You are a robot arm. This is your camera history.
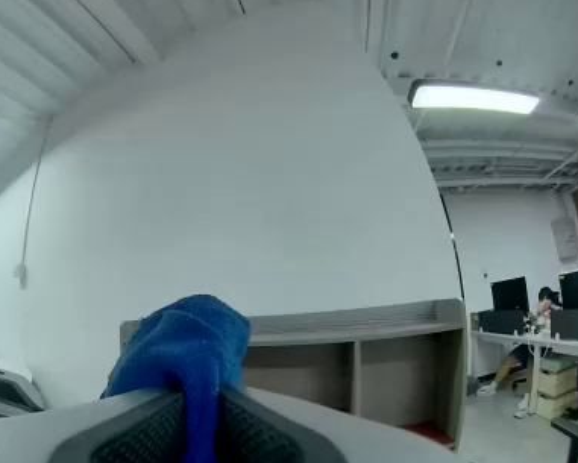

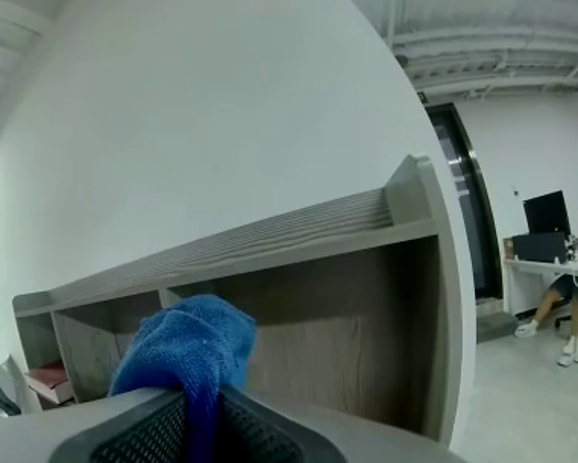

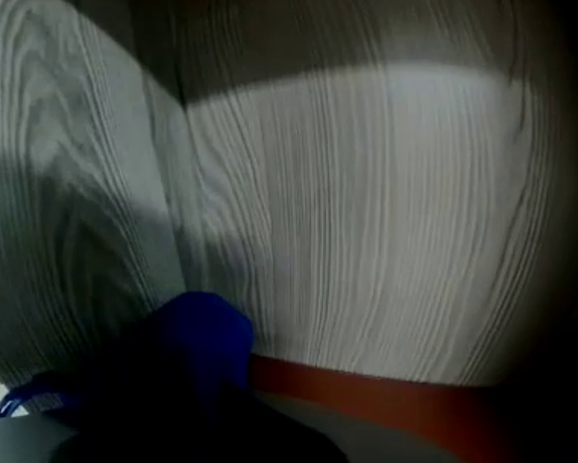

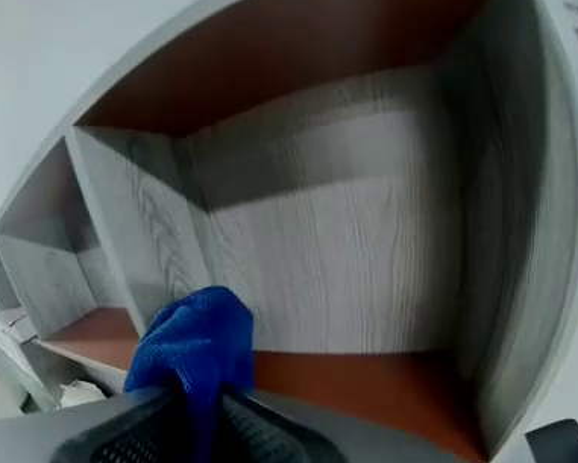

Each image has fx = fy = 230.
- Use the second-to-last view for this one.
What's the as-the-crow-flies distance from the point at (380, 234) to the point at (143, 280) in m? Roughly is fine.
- Approximately 0.12 metres
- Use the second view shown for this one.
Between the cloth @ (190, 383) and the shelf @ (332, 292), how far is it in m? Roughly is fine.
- Approximately 0.25 metres
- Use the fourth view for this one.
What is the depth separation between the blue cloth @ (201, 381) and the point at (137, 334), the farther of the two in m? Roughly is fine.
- Approximately 0.14 metres
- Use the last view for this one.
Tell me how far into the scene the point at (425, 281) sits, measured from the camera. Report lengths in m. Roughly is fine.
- Approximately 0.22 metres
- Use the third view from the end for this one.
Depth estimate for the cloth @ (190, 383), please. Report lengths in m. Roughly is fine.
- Approximately 0.08 metres
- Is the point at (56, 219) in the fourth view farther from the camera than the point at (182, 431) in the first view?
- Yes
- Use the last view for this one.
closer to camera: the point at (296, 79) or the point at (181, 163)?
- The point at (296, 79)
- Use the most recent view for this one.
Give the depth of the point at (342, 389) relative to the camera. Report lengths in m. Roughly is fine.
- Approximately 0.19 metres
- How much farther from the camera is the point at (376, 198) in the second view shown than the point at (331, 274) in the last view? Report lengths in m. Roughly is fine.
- 0.07 metres
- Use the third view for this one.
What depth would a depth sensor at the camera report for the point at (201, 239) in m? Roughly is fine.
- Approximately 0.14 metres
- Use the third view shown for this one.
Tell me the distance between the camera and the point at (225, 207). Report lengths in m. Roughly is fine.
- Approximately 0.14 metres
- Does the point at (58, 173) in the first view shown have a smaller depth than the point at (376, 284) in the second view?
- No
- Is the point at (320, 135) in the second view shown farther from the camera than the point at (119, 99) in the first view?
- No
